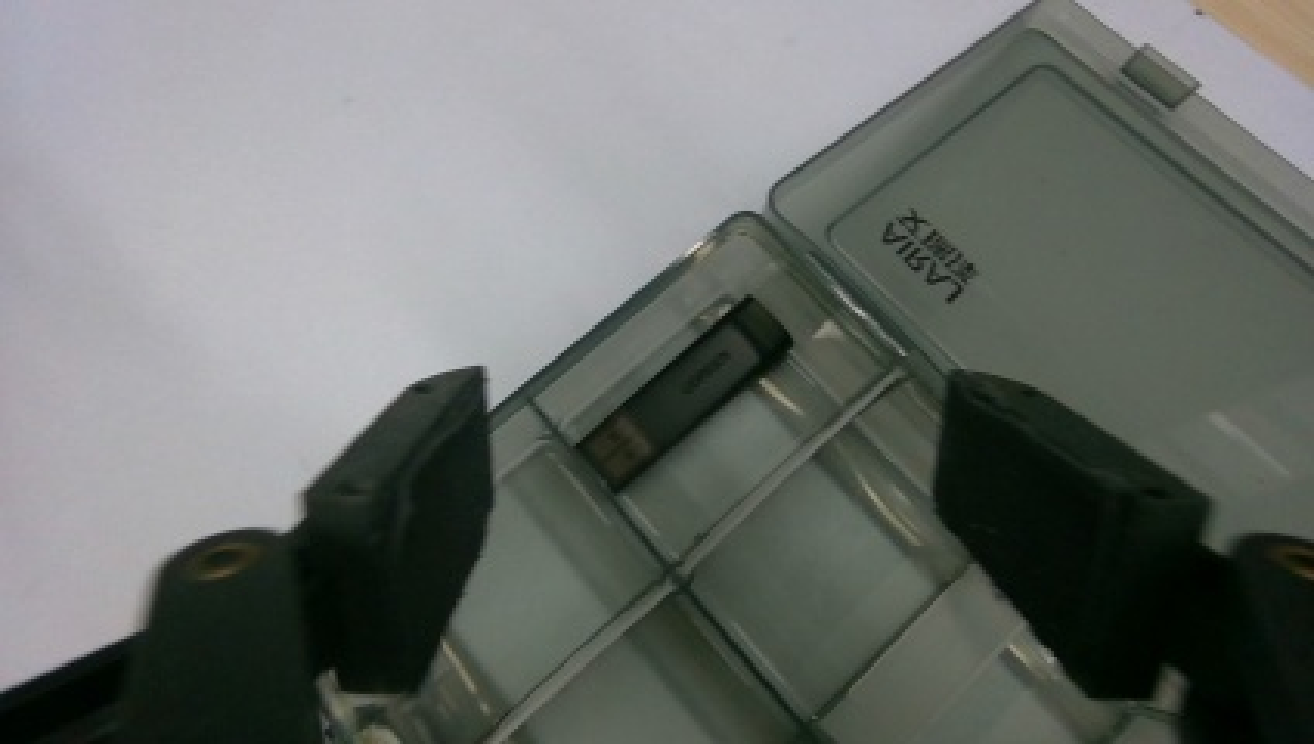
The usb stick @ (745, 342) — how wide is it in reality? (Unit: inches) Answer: About 0.7 in.
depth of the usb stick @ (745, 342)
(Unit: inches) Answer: About 6.8 in.
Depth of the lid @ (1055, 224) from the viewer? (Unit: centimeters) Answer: About 18.6 cm.
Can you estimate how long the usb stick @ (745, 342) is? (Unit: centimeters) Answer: About 5.9 cm.
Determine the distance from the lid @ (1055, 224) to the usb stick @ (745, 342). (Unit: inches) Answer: About 3.8 in.
